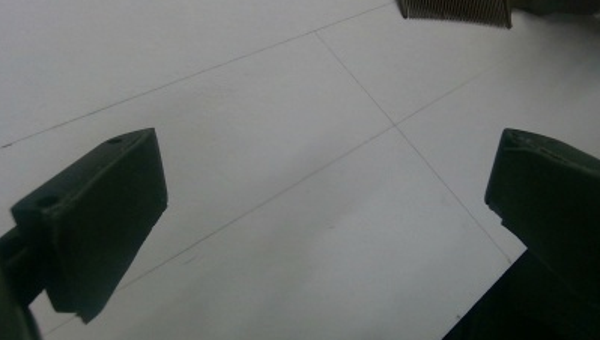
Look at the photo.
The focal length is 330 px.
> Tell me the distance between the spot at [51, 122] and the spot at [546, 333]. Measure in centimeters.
28.2 centimetres
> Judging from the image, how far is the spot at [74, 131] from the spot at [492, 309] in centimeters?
24.2 centimetres
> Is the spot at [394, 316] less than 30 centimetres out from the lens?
yes
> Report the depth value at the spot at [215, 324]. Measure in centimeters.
14.6 centimetres
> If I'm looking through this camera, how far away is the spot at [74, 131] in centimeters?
17.2 centimetres
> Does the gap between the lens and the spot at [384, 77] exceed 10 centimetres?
yes
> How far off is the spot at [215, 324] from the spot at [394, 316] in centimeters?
8.7 centimetres
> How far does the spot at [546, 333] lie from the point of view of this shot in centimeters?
16.7 centimetres
